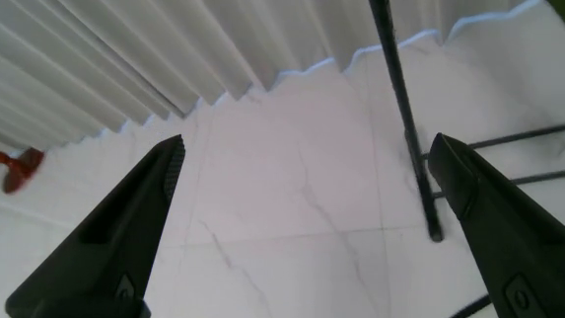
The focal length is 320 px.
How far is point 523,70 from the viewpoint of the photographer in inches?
41.85

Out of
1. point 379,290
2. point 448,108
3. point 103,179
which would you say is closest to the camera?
point 379,290

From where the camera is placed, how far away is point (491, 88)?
108.0cm

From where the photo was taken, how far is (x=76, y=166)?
194.0 cm

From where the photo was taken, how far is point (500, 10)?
118.6 centimetres

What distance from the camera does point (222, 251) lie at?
122.5 cm

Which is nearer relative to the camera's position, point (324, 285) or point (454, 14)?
point (324, 285)

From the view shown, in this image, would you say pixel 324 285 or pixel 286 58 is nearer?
pixel 324 285

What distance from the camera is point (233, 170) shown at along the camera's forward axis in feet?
4.597

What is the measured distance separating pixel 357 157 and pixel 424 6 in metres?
0.633

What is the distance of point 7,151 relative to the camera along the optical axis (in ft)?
7.293

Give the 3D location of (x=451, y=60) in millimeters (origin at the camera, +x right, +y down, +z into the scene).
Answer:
(642, -374, 1203)

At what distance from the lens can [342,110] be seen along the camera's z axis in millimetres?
1309

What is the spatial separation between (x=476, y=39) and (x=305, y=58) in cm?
68.5

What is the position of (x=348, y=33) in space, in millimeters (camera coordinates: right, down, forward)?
(277, -525, 1322)

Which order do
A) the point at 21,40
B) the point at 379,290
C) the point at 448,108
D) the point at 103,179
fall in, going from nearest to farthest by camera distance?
the point at 379,290 → the point at 448,108 → the point at 21,40 → the point at 103,179

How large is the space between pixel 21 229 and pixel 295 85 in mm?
1800

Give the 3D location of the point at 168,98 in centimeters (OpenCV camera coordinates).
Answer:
(-58.1, -31.0, 162.3)

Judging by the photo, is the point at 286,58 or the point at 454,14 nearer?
the point at 454,14

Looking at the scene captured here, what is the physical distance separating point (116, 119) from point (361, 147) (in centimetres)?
146.0

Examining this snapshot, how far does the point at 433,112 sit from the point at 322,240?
1.957 ft

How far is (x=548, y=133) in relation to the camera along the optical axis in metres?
0.933

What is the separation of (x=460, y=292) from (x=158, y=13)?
1406mm
